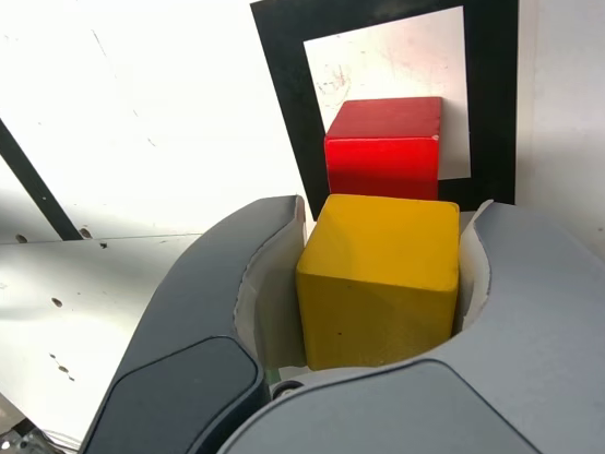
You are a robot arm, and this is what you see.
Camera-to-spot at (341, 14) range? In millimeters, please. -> 166 millimetres
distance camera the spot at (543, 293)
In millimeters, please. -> 72 millimetres
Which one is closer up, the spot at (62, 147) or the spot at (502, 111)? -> The spot at (502, 111)
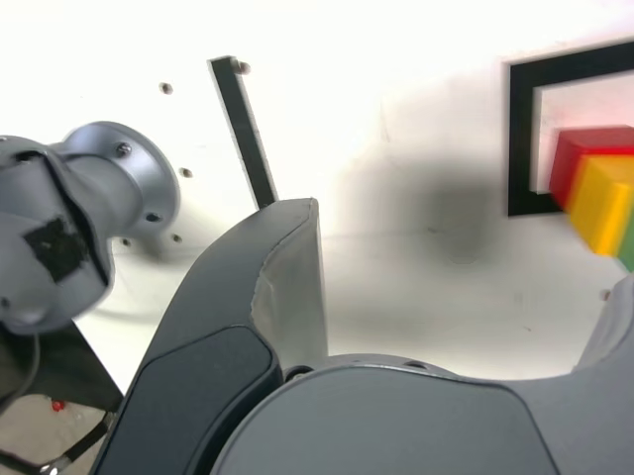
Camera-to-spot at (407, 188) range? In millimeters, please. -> 287 millimetres
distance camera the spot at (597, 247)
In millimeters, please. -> 197 millimetres
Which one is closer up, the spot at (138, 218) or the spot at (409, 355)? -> The spot at (138, 218)
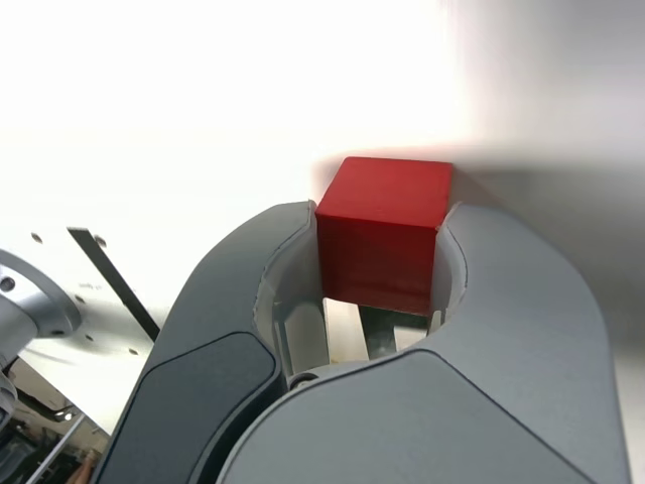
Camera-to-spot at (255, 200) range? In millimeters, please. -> 185 millimetres
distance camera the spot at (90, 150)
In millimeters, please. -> 201 millimetres
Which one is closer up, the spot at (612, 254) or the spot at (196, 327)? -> The spot at (196, 327)
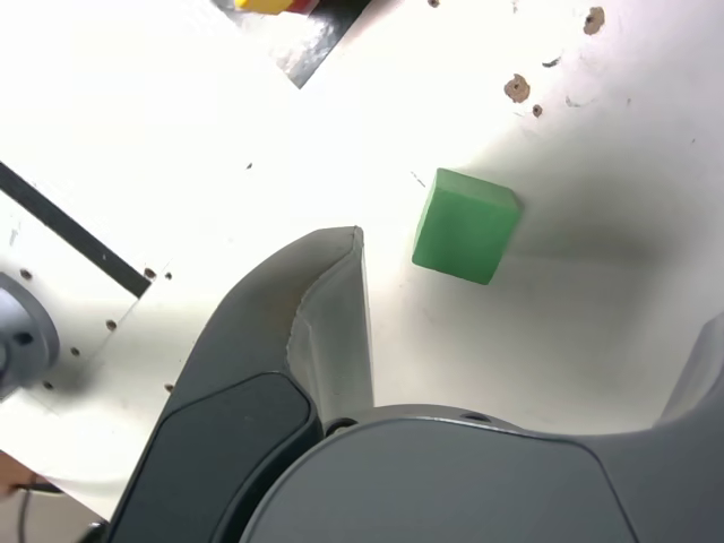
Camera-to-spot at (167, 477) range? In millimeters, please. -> 62 millimetres
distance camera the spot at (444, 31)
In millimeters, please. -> 205 millimetres
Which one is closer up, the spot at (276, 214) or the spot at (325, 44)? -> The spot at (325, 44)
